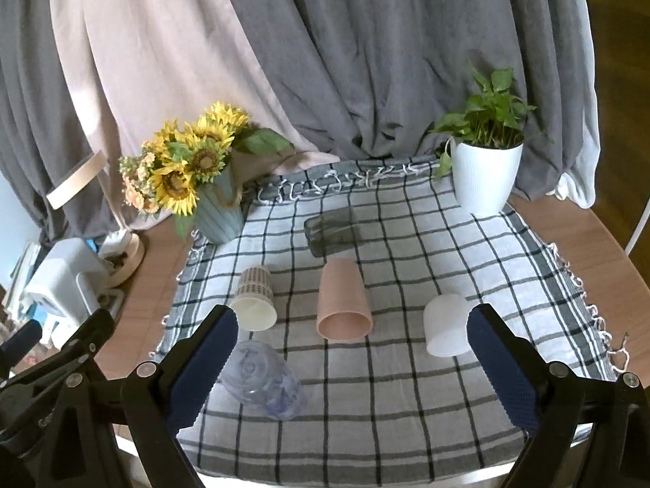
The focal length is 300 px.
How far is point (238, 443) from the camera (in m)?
0.283
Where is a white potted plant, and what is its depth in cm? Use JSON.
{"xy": [486, 176], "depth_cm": 47.6}
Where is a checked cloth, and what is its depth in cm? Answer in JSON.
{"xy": [394, 374], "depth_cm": 34.3}
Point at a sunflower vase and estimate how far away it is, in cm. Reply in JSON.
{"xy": [218, 210], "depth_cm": 54.1}
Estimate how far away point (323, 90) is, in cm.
54.0
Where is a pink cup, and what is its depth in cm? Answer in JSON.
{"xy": [343, 300], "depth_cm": 36.8}
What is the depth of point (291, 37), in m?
0.455
